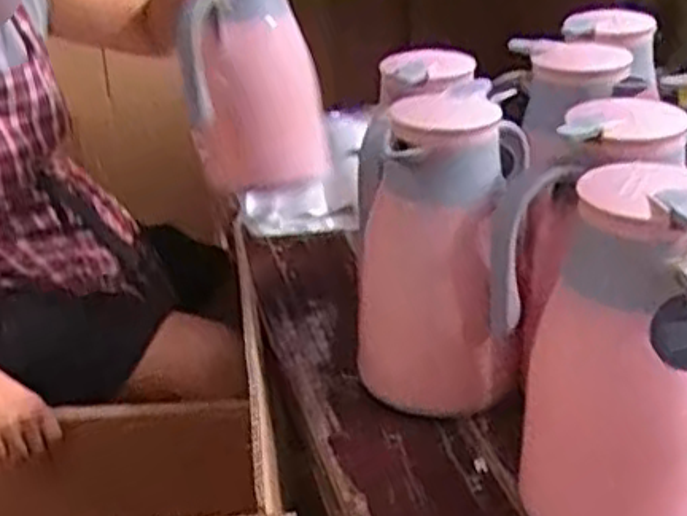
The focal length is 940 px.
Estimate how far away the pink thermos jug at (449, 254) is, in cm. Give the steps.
Opposite edges: (447, 91), (430, 417)
Real span ≈ 28.5 cm
Apparent span = sqrt((447 - 430)^2 + (417 - 91)^2) = 326 px
Distance from the camera = focal length * real span / apparent span = 940 * 28.5 / 326 = 82.2 cm
